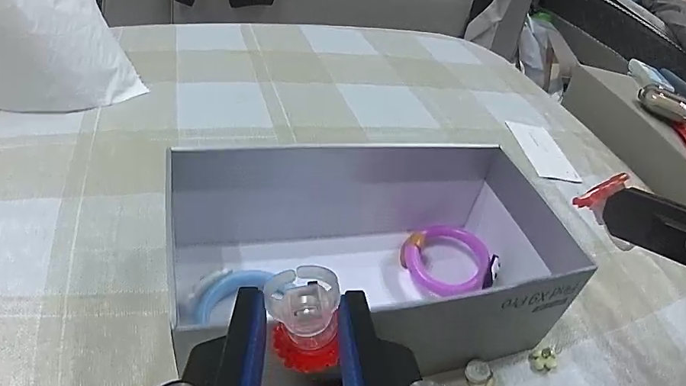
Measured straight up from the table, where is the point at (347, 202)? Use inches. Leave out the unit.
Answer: 1.2
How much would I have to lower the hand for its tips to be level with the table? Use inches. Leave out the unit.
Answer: 3.0
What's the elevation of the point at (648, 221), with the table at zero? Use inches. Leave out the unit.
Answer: 4.3
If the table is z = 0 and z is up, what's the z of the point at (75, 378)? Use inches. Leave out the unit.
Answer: 0.0
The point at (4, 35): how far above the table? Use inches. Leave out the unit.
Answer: 2.5
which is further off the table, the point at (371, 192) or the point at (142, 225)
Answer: point at (371, 192)
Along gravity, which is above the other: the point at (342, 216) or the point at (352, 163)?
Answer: point at (352, 163)
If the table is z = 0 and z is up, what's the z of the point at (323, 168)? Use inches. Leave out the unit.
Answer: 2.0
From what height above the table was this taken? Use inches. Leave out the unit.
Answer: 7.3
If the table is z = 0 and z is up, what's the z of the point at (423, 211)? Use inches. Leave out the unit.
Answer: 0.7
